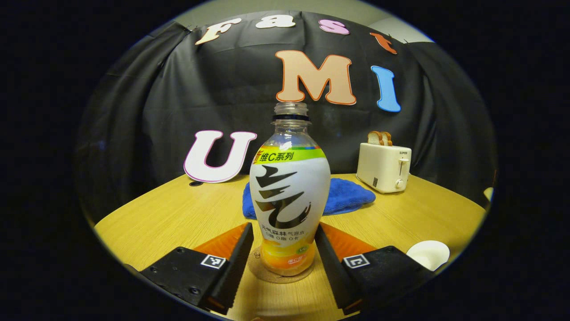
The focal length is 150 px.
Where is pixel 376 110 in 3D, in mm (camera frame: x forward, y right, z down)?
(530, 436, -279)

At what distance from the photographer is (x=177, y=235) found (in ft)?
0.550

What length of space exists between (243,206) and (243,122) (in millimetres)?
421

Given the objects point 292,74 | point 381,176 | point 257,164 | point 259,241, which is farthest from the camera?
point 292,74

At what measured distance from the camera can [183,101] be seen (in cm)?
50.3

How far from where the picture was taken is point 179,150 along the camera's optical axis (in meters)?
0.549

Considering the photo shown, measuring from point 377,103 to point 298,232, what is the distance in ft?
2.350

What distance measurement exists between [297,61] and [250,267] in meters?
0.755

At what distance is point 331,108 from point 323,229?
587 millimetres

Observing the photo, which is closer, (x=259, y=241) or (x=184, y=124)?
(x=259, y=241)

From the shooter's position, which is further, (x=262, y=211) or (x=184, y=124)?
(x=184, y=124)

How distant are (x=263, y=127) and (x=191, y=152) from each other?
0.333m

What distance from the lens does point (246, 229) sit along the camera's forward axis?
122 mm

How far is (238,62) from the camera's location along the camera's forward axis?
0.482 m

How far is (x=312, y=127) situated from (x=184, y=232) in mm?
588

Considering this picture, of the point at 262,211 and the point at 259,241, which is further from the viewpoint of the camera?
the point at 259,241

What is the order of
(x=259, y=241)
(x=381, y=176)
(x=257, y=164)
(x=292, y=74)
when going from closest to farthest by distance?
(x=257, y=164) → (x=259, y=241) → (x=381, y=176) → (x=292, y=74)

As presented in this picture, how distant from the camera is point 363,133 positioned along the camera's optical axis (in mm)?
572

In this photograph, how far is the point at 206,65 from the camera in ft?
1.565

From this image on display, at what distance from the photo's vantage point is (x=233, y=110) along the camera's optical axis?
0.548 meters

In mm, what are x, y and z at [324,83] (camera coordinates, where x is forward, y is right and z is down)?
(523, 177, -397)

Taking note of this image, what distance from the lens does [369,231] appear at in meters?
0.193

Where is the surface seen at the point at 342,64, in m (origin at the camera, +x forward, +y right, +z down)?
(0.503, 0.290, -0.552)
